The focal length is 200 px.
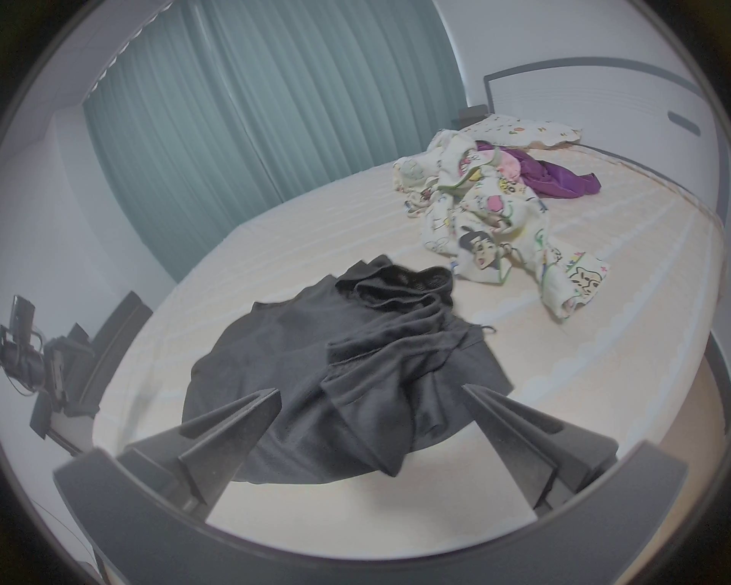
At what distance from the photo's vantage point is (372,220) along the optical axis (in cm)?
40.6

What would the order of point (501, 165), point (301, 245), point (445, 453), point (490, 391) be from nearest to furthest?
point (490, 391), point (445, 453), point (501, 165), point (301, 245)

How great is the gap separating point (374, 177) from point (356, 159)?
75.0 centimetres

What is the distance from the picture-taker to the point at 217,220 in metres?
1.452

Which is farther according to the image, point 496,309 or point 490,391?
point 496,309

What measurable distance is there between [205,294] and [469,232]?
601 mm

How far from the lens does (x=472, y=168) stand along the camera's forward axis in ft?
0.705

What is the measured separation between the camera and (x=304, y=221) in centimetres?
58.2

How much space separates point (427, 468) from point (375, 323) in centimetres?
11.1

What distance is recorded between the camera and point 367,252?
309 millimetres

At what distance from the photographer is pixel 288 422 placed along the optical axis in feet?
0.427

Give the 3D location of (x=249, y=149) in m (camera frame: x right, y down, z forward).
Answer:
(-0.878, -1.097, 1.163)

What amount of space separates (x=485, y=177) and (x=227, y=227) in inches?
76.88

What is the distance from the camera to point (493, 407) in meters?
0.065

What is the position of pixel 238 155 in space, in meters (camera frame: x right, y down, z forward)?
(-0.979, -1.063, 1.175)

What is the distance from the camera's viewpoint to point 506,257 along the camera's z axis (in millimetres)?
198

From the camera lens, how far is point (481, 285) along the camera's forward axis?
0.190 meters

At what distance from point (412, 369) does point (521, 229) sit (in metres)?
0.186

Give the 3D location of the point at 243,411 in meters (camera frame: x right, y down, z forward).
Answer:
(-0.046, 0.044, 0.060)

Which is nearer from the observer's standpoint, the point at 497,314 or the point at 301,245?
the point at 497,314

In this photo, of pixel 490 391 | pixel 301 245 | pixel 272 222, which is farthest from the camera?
pixel 272 222

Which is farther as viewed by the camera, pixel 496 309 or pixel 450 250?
pixel 450 250

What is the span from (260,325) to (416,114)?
177.5 cm
